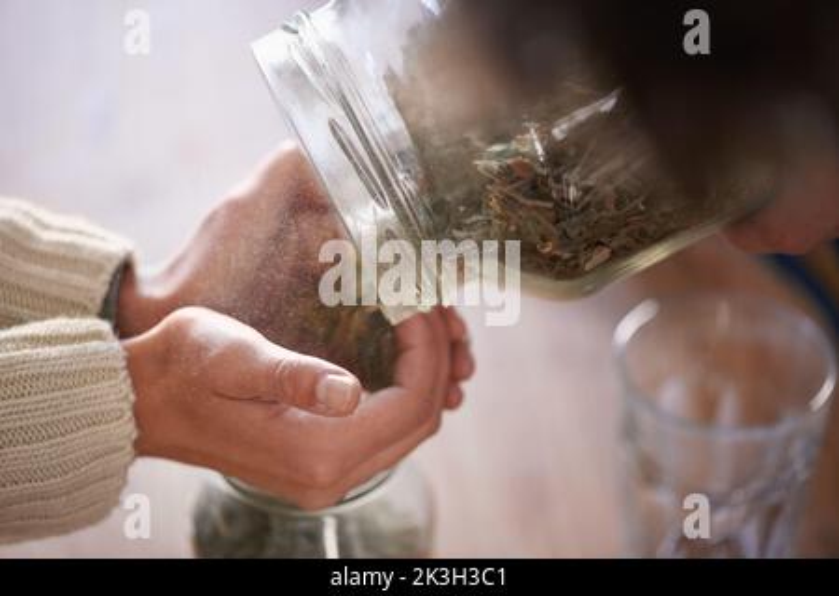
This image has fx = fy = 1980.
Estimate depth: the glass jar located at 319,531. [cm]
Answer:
83
